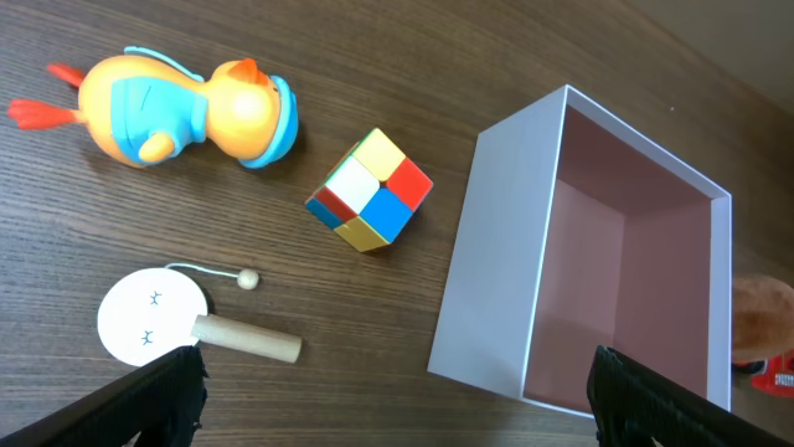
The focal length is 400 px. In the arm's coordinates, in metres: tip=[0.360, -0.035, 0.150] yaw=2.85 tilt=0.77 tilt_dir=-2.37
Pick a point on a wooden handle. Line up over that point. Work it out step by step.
Wooden handle: at (243, 337)
Spot straight below the gripper: (281, 329)
Gap right in the picture ≈ -0.021 m
Gap up in the picture ≈ -0.003 m
Picture right, in the arm's axes = (cos(yaw), sin(yaw)) = (cos(2.85), sin(2.85)) = (-0.958, 0.287)
Picture up, in the arm's axes = (-sin(yaw), cos(yaw)) = (-0.287, -0.958)
Move = gap right × picture right + gap up × picture up = -0.021 × (-0.958, 0.287) + (-0.003) × (-0.287, -0.958) = (0.021, -0.003) m
Goal = tip + move = (0.360, -0.035) + (0.021, -0.003) = (0.381, -0.038) m
Length of the move = √(0.021² + (-0.003)²) = 0.021 m
Lined up already (within 0.02 m)? 0.021 ≥ 0.02, so no
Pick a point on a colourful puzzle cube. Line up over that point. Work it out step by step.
Colourful puzzle cube: at (365, 203)
Spot straight below the gripper: (281, 329)
Gap right in the picture ≈ 0.035 m
Gap up in the picture ≈ 0.071 m
Picture right, in the arm's axes = (cos(yaw), sin(yaw)) = (cos(2.85), sin(2.85)) = (-0.958, 0.287)
Picture up, in the arm's axes = (-sin(yaw), cos(yaw)) = (-0.287, -0.958)
Move = gap right × picture right + gap up × picture up = 0.035 × (-0.958, 0.287) + 0.071 × (-0.287, -0.958) = (-0.054, -0.058) m
Goal = tip + move = (0.360, -0.035) + (-0.054, -0.058) = (0.306, -0.093) m
Length of the move = √((-0.054)² + (-0.058)²) = 0.079 m
Lined up already (within 0.02 m)? 0.079 ≥ 0.02, so no
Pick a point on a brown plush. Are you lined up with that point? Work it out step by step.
Brown plush: at (762, 293)
Spot straight below the gripper: (281, 329)
Gap right in the picture ≈ 0.404 m
Gap up in the picture ≈ 0.028 m
Picture right, in the arm's axes = (cos(yaw), sin(yaw)) = (cos(2.85), sin(2.85)) = (-0.958, 0.287)
Picture up, in the arm's axes = (-sin(yaw), cos(yaw)) = (-0.287, -0.958)
Move = gap right × picture right + gap up × picture up = 0.404 × (-0.958, 0.287) + 0.028 × (-0.287, -0.958) = (-0.395, 0.089) m
Goal = tip + move = (0.360, -0.035) + (-0.395, 0.089) = (-0.035, 0.054) m
Length of the move = √((-0.395)² + 0.089²) = 0.405 m
Lined up (within 0.02 m)? 0.405 ≥ 0.02, so no
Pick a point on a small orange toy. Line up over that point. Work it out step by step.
Small orange toy: at (150, 111)
Spot straight below the gripper: (281, 329)
Gap right in the picture ≈ -0.073 m
Gap up in the picture ≈ 0.101 m
Picture right, in the arm's axes = (cos(yaw), sin(yaw)) = (cos(2.85), sin(2.85)) = (-0.958, 0.287)
Picture up, in the arm's axes = (-sin(yaw), cos(yaw)) = (-0.287, -0.958)
Move = gap right × picture right + gap up × picture up = -0.073 × (-0.958, 0.287) + 0.101 × (-0.287, -0.958) = (0.041, -0.118) m
Goal = tip + move = (0.360, -0.035) + (0.041, -0.118) = (0.401, -0.153) m
Length of the move = √(0.041² + (-0.118)²) = 0.125 m
Lined up already (within 0.02 m)? 0.125 ≥ 0.02, so no
